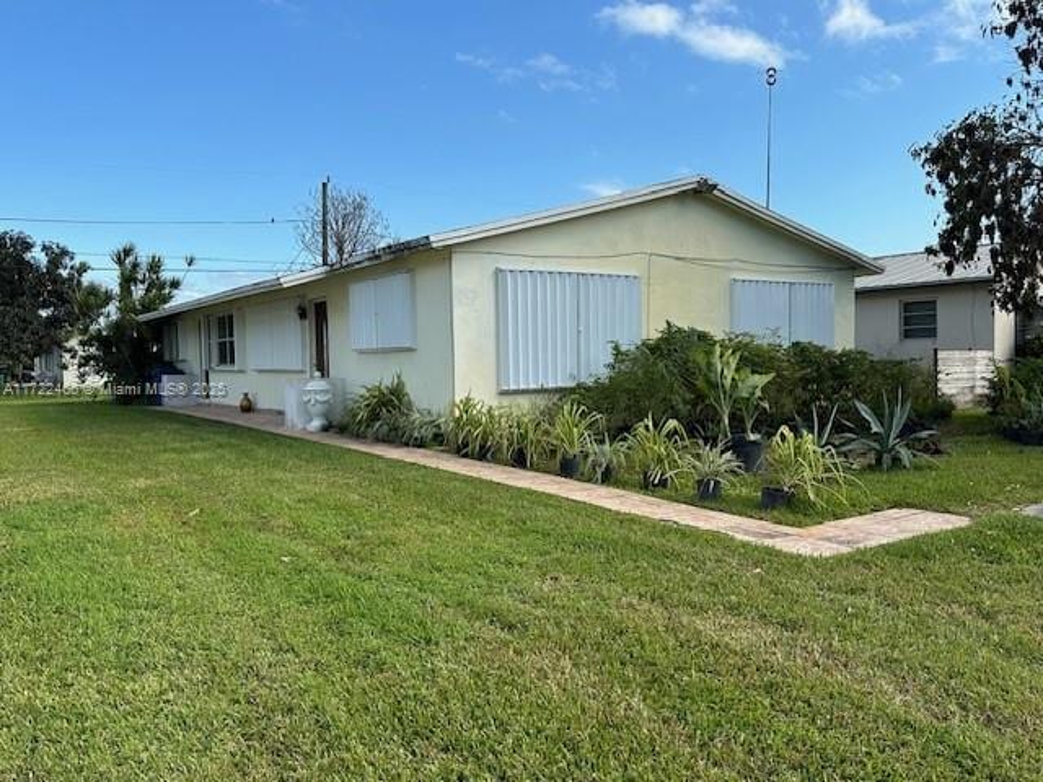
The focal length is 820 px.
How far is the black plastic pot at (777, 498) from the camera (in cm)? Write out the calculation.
Edges: (760, 497), (793, 497)
True size: about 26.6 cm
Apparent size = 793 - 760 = 33 px
Distance = focal length * true size / apparent size = 820 * 26.6 / 33 = 661.0 cm
